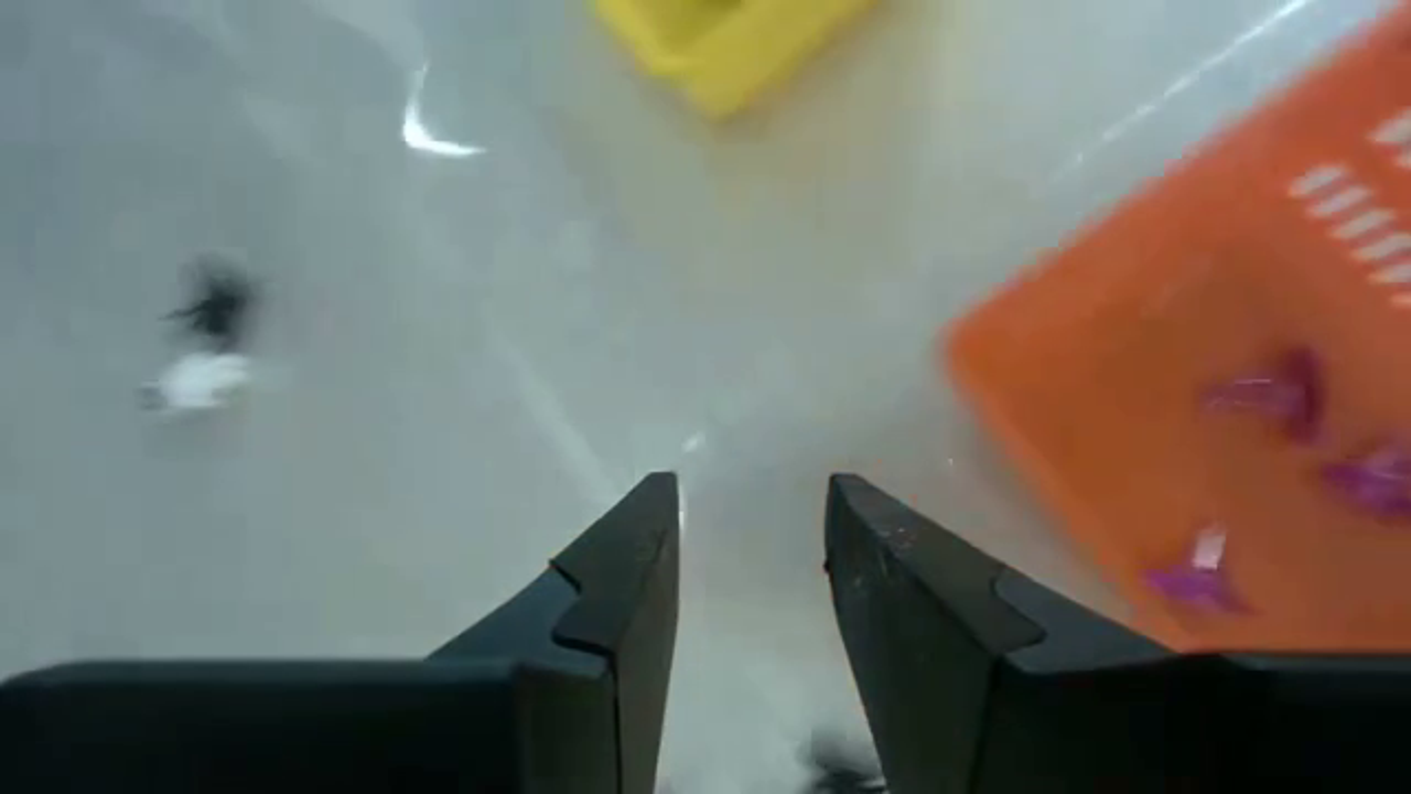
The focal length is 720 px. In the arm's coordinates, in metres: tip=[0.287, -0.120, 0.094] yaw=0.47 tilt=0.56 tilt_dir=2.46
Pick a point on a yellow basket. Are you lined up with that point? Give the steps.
Yellow basket: pixel (717, 45)
Going straight down, the gripper lands at: (825, 509)
Offset right in the image ≈ -0.016 m
Offset up in the image ≈ 0.103 m
Image right, in the arm's axes = (cos(yaw), sin(yaw)) = (cos(0.47), sin(0.47)) = (0.892, 0.453)
Image up, in the arm's axes = (-sin(yaw), cos(yaw)) = (-0.453, 0.892)
Move = offset right · image right + offset up · image up = -0.016 · (0.892, 0.453) + 0.103 · (-0.453, 0.892) = (-0.061, 0.085) m
Target = tip + move = (0.287, -0.120) + (-0.061, 0.085) = (0.226, -0.035) m
Length of the move = √((-0.061)² + 0.085²) = 0.105 m
Lined up (within 0.02 m)? 0.105 ≥ 0.02, so no
